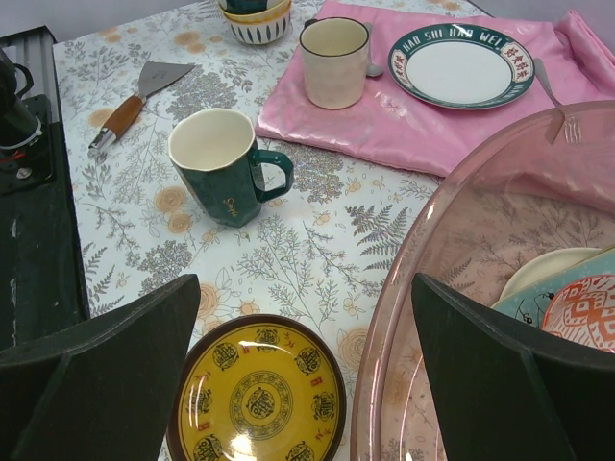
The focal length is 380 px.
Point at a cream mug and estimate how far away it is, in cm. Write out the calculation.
Pixel: (333, 61)
Opposite edges: (303, 65), (369, 61)
Size in pixels = √((369 - 303)² + (65 - 61)²) = 66 px
True size ≈ 8.6 cm
Distance = focal length × true size / size in pixels = 380 × 8.6 / 66 = 49.5 cm
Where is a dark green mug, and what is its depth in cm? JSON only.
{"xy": [217, 168], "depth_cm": 33.3}
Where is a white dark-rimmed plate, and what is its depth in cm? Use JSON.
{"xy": [460, 66], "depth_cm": 54.8}
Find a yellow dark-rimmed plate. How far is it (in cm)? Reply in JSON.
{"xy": [254, 399], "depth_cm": 32.4}
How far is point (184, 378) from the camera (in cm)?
33.0
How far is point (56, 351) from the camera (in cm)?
7.3
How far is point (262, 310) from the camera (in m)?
0.377
